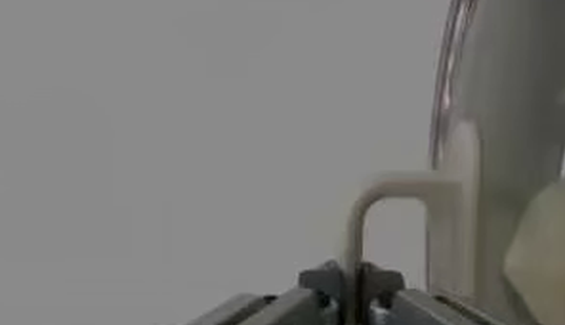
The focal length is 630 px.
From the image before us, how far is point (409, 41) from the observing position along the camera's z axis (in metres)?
0.50

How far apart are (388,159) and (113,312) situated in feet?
0.83

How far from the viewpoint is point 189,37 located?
0.50 meters

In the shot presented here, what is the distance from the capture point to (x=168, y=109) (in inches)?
19.88

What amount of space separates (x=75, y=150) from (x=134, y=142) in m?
0.05

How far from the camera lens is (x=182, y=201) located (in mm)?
510

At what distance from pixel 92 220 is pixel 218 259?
106mm

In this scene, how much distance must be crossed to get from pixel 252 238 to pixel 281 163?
6.4 cm

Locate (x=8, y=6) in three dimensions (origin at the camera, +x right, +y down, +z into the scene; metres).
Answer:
(-0.219, -0.125, 0.506)

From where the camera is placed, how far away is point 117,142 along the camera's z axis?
509 mm

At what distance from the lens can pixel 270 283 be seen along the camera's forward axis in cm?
51.1

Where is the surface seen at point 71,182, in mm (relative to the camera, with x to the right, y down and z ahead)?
(-169, 16, 514)

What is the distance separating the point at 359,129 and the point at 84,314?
26.6cm

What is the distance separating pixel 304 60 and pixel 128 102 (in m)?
0.14

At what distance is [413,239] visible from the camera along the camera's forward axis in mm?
512

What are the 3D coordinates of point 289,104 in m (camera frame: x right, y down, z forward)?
(0.006, -0.047, 0.503)

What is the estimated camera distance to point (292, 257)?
51.0 centimetres

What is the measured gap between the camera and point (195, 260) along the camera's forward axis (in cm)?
51.2
